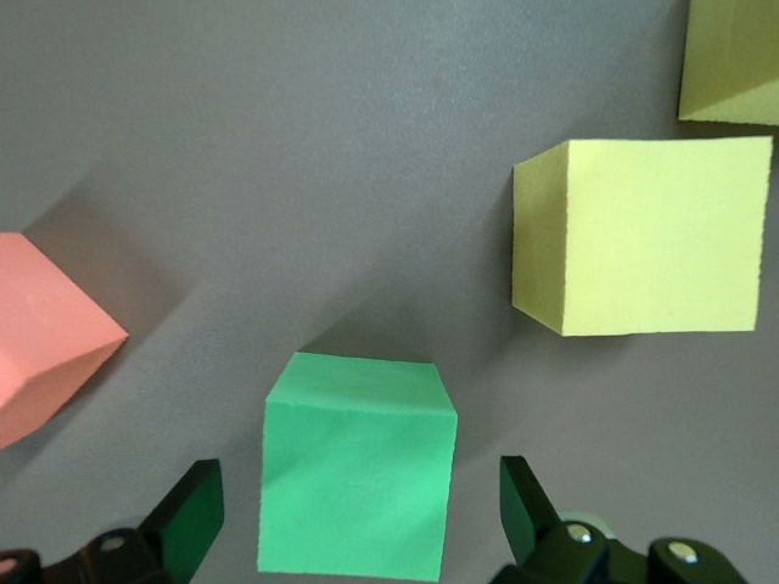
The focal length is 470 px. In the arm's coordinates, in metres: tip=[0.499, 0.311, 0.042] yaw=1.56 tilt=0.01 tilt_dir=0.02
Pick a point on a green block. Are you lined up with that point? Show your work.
Green block: pixel (360, 431)
Going straight down, the gripper lands at: (361, 465)
Offset right in the picture ≈ 0.001 m
Offset up in the picture ≈ 0.017 m
Picture right, in the arm's axes = (cos(yaw), sin(yaw)) = (cos(1.56), sin(1.56)) = (0.011, 1.000)
Picture up, in the arm's axes = (-sin(yaw), cos(yaw)) = (-1.000, 0.011)
Move = offset right * picture right + offset up * picture up = 0.001 * (0.011, 1.000) + 0.017 * (-1.000, 0.011) = (-0.017, 0.001) m
Goal = tip + move = (0.499, 0.311) + (-0.017, 0.001) = (0.482, 0.312) m
Distance to move = sqrt((-0.017)^2 + 0.001^2) = 0.017 m
Lined up (within 0.02 m)? 0.017 < 0.02, so yes
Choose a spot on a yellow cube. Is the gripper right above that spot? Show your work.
Yellow cube: pixel (639, 234)
Going straight down, the gripper lands at: (361, 465)
Offset right in the picture ≈ 0.087 m
Offset up in the picture ≈ 0.079 m
Picture right, in the arm's axes = (cos(yaw), sin(yaw)) = (cos(1.56), sin(1.56)) = (0.011, 1.000)
Picture up, in the arm's axes = (-sin(yaw), cos(yaw)) = (-1.000, 0.011)
Move = offset right * picture right + offset up * picture up = 0.087 * (0.011, 1.000) + 0.079 * (-1.000, 0.011) = (-0.078, 0.088) m
Goal = tip + move = (0.499, 0.311) + (-0.078, 0.088) = (0.421, 0.399) m
Distance to move = sqrt((-0.078)^2 + 0.088^2) = 0.118 m
Lined up (within 0.02 m)? 0.118 >= 0.02, so no
